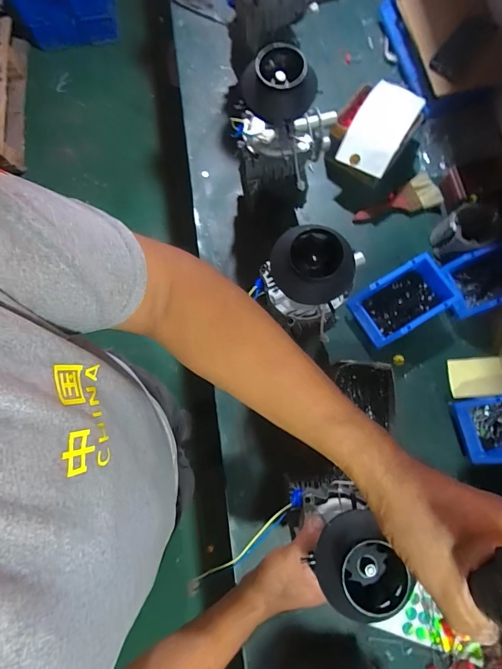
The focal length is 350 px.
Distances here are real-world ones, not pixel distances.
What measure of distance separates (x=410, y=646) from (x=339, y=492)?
0.415 metres

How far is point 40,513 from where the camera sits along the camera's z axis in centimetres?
17.9

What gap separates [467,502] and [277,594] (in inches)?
11.56

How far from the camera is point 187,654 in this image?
0.357 meters

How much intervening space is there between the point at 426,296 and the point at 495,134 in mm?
451

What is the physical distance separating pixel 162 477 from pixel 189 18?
1.135 m

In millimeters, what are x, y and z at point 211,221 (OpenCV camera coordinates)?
(-91, -263, 802)

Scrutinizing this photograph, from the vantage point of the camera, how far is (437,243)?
0.761 m

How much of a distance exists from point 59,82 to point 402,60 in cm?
182.0

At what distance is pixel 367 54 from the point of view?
89.8 centimetres

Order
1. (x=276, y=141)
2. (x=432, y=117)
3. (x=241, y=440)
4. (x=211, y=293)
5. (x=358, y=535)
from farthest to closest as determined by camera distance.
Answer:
1. (x=432, y=117)
2. (x=241, y=440)
3. (x=276, y=141)
4. (x=358, y=535)
5. (x=211, y=293)

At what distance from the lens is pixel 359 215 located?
79.4 cm

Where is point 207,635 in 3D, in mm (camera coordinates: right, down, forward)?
(-48, 327, 376)

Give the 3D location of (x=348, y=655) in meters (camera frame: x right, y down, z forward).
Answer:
(0.176, 0.580, 0.626)

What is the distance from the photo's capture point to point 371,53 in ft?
2.935

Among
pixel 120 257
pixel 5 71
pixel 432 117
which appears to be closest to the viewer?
pixel 120 257

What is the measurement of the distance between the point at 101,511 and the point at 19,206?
7.46 inches

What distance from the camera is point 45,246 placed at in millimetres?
189

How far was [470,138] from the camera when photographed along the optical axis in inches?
32.54

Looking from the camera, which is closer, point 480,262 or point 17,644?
point 17,644

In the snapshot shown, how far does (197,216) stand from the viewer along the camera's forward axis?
80.1 cm

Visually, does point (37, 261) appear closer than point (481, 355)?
Yes
